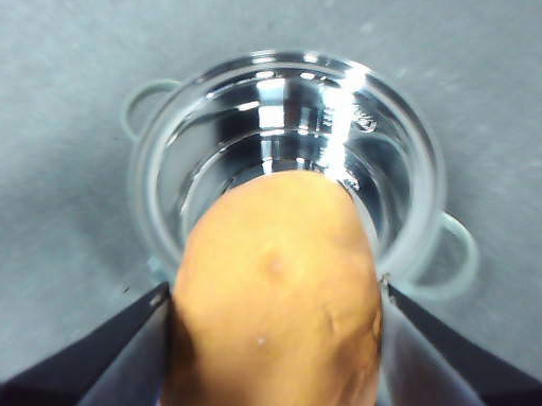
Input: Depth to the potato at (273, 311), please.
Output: approx. 10cm
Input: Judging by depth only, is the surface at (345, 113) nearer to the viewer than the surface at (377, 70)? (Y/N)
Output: Y
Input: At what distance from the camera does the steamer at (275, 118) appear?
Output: approx. 44cm
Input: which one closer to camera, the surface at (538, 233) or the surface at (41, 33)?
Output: the surface at (538, 233)
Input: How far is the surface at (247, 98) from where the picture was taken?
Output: approx. 42cm
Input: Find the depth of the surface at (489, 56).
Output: approx. 58cm
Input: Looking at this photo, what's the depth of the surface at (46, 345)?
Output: approx. 44cm
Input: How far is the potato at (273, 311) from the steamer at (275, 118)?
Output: approx. 36cm
